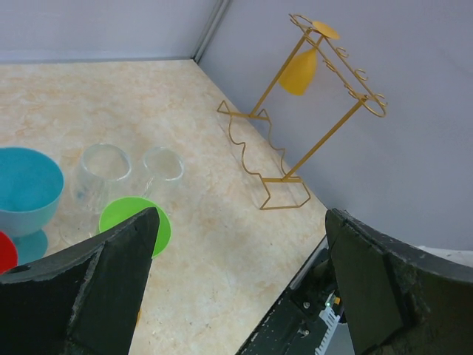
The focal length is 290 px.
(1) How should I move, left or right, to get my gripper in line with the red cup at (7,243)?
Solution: left
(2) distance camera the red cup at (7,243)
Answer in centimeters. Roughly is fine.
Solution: 26 centimeters
